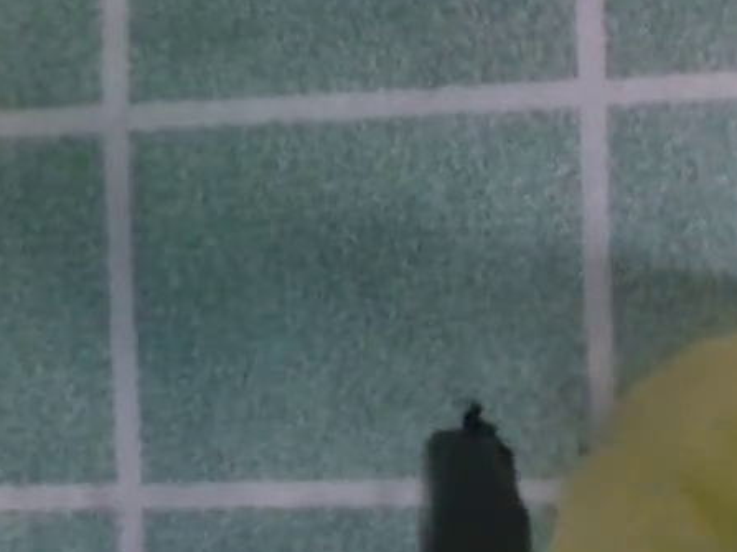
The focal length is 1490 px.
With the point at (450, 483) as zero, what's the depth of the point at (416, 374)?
I'd say 0.051 m.

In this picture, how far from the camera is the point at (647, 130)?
Somewhere near 0.153 m.

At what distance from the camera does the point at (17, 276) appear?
I'd estimate 0.158 m.

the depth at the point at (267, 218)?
Depth: 0.156 m.

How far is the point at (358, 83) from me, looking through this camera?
Estimated at 0.155 m.

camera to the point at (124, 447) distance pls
Estimated at 0.159 m.

